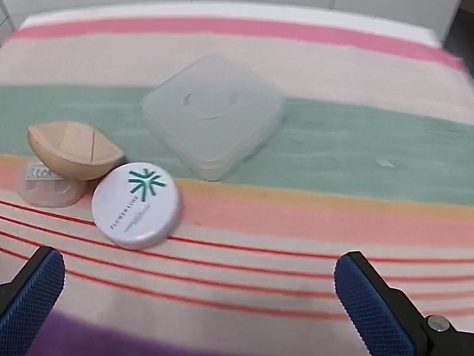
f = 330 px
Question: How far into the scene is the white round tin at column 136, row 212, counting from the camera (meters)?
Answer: 0.194 m

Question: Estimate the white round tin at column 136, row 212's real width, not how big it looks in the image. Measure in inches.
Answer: 2.2 in

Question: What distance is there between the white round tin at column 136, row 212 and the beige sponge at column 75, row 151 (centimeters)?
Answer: 5.7 cm

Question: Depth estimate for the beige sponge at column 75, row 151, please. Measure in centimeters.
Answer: 20.0 cm

